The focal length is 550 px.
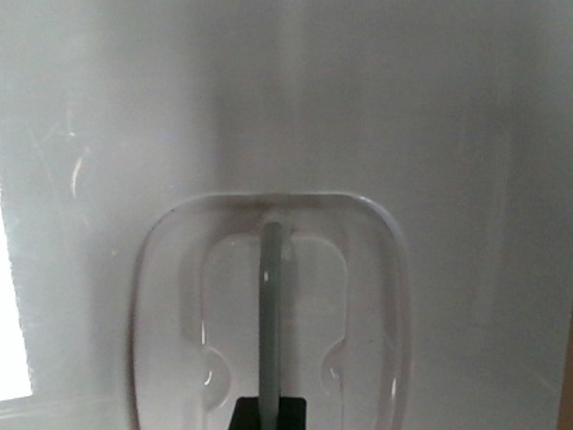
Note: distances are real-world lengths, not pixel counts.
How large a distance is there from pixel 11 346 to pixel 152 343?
0.149 ft

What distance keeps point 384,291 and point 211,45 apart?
0.348 feet

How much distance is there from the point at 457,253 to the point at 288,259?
0.215 ft

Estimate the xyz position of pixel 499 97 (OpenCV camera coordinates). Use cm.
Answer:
(7.7, -4.2, 19.4)

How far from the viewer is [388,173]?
0.196 m

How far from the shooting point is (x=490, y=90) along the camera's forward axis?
193 millimetres

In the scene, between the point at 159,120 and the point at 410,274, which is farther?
the point at 410,274

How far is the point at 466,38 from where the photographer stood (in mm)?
188

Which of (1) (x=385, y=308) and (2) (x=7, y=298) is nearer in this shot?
(2) (x=7, y=298)

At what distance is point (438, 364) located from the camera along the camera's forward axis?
0.692 feet

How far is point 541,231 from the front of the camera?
0.207 meters

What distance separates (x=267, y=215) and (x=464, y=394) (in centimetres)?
10.8

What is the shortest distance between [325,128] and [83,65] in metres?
0.080

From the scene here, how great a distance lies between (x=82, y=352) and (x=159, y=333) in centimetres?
2.7

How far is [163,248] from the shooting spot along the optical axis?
18.7cm

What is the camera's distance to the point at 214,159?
0.607 feet

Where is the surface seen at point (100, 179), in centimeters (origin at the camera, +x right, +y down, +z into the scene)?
(-6.1, -1.2, 18.1)

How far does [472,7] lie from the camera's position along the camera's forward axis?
186 millimetres

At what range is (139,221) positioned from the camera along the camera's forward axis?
0.607 feet

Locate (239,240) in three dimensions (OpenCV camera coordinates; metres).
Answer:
(-0.016, 0.009, 0.184)
